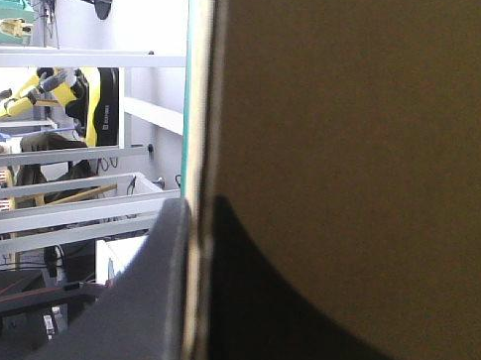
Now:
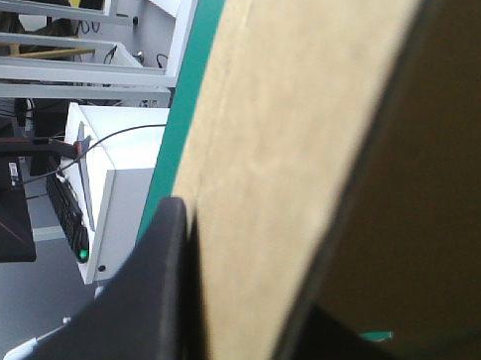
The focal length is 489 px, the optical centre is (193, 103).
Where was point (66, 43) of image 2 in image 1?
[89, 183]
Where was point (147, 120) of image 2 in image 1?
hidden
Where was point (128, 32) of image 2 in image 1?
[145, 160]
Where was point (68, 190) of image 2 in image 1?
hidden
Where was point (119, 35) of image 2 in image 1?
[137, 165]
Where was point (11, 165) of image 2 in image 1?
[45, 318]
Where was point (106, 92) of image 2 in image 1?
[133, 224]
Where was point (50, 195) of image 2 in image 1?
hidden
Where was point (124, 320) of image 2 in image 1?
on the gripper
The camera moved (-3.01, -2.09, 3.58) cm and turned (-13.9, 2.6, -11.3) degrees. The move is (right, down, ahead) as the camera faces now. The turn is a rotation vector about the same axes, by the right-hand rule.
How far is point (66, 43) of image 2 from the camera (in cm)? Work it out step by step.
Same point in image 1: (89, 183)
Lens distortion: small
Without the rotation = (89, 183) rotated by (13.9, -2.6, 11.3) degrees = (64, 40)
Disparity in y = 40 - 43 = -3 px, too small to triangulate
Depth by eye ≈ 285.6 cm
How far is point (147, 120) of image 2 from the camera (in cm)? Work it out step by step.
Same point in image 1: hidden, so can't triangulate
Depth by eye ≈ 177.5 cm
